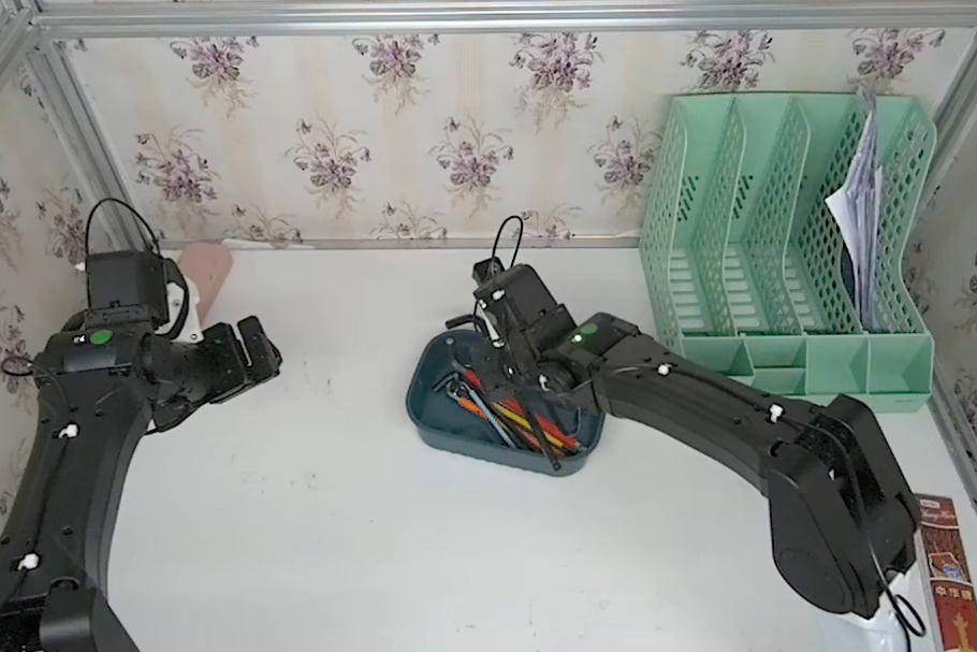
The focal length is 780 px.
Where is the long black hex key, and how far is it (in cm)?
(485, 407), 101.6 cm
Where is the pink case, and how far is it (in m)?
(205, 261), 1.177 m
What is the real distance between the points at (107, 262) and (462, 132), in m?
0.60
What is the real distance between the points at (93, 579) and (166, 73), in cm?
77.9
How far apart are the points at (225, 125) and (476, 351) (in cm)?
53.8
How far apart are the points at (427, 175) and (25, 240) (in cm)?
54.1
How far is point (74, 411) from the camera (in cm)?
52.2
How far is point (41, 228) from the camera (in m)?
1.03
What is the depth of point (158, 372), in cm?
60.3
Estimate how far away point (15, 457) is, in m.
0.96
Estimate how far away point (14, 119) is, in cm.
99.4
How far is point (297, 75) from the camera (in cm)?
105.8
